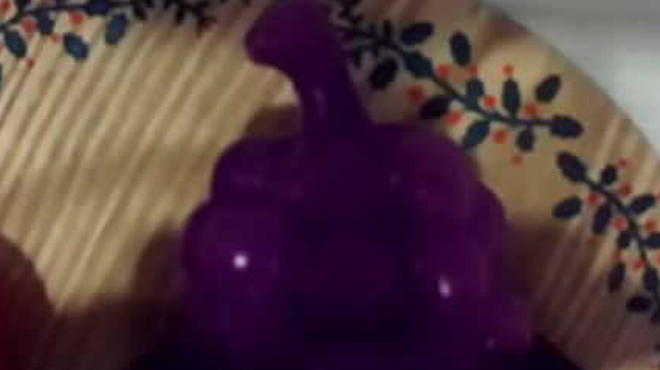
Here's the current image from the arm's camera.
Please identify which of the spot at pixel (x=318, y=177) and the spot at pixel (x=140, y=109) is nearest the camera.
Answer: spot at pixel (x=318, y=177)
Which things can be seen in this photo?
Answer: A bunch of purple toy grapes, part of a rounded red object, and a wood-patterned round surface decorated with leaves and berries.
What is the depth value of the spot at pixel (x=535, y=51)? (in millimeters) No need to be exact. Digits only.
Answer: 129
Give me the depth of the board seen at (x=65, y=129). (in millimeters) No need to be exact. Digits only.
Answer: 129
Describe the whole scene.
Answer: A glossy purple bunch of toy grapes lies on a round, wood-patterned surface bordered with dark leaves and red berries. Part of a dark red, rounded object shows at the lower left edge. The picture is blurry, and a pale area is visible in the upper right corner.
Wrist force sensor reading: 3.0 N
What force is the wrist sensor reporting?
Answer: The wrist sensor is reporting a force of 3.0 N.
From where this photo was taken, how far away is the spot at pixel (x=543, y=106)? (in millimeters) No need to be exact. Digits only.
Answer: 130
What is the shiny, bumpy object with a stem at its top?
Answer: A bunch of toy grapes
